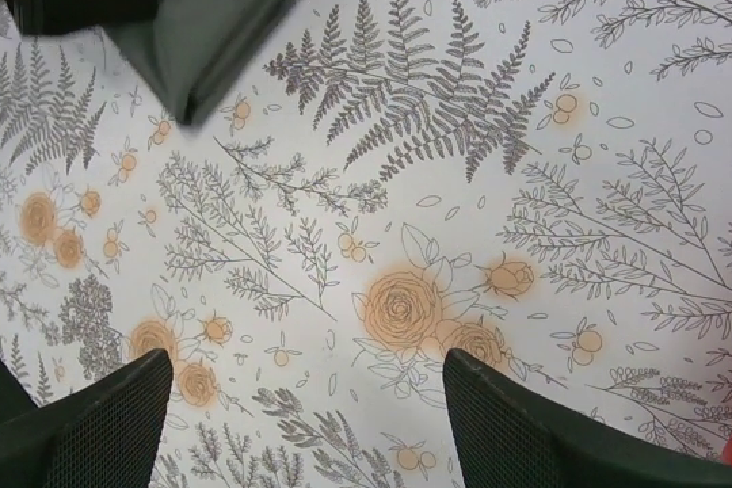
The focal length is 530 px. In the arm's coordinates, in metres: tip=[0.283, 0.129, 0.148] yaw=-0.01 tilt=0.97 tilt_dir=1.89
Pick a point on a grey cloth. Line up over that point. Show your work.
Grey cloth: at (221, 7)
Where the gripper would land: (425, 335)
Error right in the picture ≈ -0.119 m
Error up in the picture ≈ 0.195 m
Picture right, in the arm's axes = (cos(yaw), sin(yaw)) = (cos(-0.01), sin(-0.01)) = (1.000, -0.010)
Picture up, in the arm's axes = (-sin(yaw), cos(yaw)) = (0.010, 1.000)
Move = error right × picture right + error up × picture up = -0.119 × (1.000, -0.010) + 0.195 × (0.010, 1.000) = (-0.117, 0.196) m
Target = tip + move = (0.283, 0.129) + (-0.117, 0.196) = (0.166, 0.325) m
Distance to move = √((-0.117)² + 0.196²) = 0.228 m
Already lined up (within 0.02 m)? 0.228 ≥ 0.02, so no
